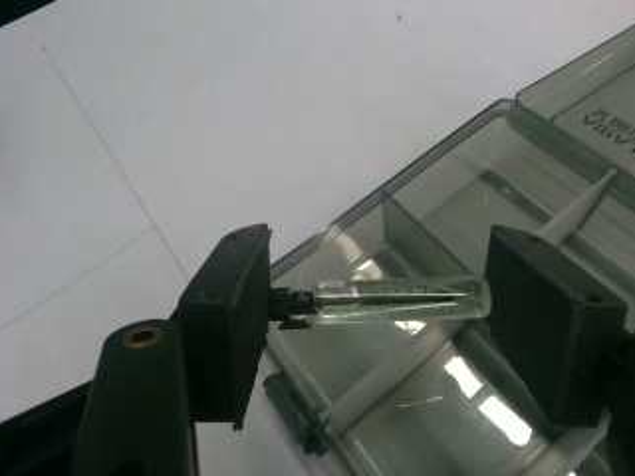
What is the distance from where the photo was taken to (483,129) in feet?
0.572

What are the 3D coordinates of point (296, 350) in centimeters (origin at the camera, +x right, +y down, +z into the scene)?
(-0.8, 4.5, 17.3)

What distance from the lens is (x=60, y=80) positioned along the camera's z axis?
291mm

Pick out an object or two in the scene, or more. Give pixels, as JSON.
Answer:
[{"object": "open clear box", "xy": [634, 149]}, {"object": "glass vial", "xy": [395, 300]}]

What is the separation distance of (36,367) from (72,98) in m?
0.173

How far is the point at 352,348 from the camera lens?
170 mm

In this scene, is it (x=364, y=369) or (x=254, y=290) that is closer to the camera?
(x=254, y=290)

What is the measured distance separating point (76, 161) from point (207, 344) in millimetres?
225

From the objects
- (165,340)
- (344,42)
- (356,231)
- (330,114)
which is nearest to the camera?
(165,340)

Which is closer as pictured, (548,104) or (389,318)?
(389,318)

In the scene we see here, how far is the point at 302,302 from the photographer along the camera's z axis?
0.276 ft

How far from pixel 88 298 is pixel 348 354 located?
0.124m

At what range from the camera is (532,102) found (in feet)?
0.628

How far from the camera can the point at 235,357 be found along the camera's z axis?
0.228ft

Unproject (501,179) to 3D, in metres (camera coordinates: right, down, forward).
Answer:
(0.085, -0.027, 0.195)

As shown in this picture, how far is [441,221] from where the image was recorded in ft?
0.621

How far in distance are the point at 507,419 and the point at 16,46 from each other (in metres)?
0.386

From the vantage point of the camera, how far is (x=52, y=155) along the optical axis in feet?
0.839
